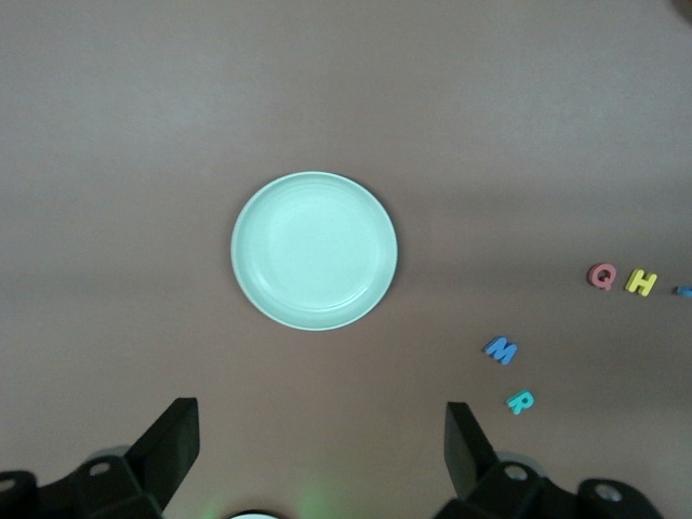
Work out how much the end effector should move sideways and vertically to point at the mint green plate @ (314, 242).
left 35 mm, up 57 mm
Robot self-check: advance 500 mm in gripper direction; still short of the mint green plate @ (314, 242)?
no
